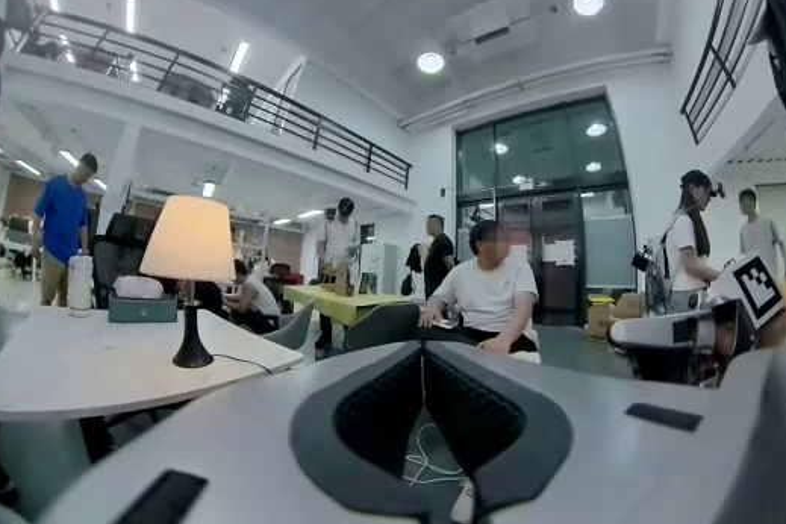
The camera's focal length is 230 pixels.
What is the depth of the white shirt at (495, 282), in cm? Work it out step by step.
Real span: about 46.9 cm
Endpoints: (462, 312), (521, 260)
Span in the image = sqrt((521 - 462)^2 + (312 - 260)^2) = 79 px
Distance from the camera = focal length * real span / span in the image = 230 * 46.9 / 79 = 136.5 cm
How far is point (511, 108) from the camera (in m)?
4.553
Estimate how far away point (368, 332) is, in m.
1.062
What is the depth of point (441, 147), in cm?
548.4
